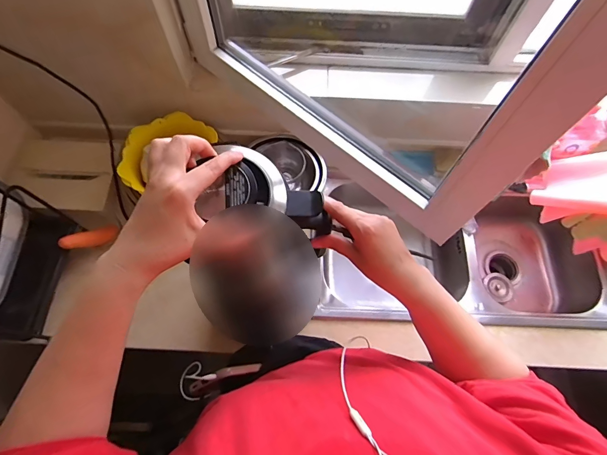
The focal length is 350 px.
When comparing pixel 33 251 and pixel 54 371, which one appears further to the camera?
pixel 33 251

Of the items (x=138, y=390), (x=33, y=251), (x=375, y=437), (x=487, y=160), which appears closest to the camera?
(x=375, y=437)

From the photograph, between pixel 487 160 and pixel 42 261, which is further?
pixel 42 261

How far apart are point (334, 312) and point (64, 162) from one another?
825mm

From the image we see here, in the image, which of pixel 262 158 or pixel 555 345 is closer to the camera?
pixel 262 158

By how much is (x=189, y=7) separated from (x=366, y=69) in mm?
418

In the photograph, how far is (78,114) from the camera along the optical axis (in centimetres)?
97.3

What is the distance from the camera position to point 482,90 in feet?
2.885

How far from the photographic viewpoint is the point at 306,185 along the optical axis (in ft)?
3.001

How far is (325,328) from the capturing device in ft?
2.621

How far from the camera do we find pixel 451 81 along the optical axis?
0.874m

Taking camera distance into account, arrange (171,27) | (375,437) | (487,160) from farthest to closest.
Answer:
(171,27)
(487,160)
(375,437)

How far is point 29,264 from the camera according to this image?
778mm

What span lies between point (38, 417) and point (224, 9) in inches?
28.99

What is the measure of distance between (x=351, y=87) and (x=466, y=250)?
508 millimetres

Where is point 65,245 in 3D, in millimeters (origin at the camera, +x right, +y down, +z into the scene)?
(-515, 40, 754)

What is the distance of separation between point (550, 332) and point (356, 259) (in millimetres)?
664

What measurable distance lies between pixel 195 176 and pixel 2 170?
0.825 metres

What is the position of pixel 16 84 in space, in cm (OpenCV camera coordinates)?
(-70.9, -35.3, 86.3)

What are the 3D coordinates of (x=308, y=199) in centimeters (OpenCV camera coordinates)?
(0.5, -3.1, 38.7)

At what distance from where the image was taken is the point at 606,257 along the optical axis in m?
0.862

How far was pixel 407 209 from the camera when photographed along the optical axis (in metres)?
0.643

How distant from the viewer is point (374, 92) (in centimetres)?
81.0
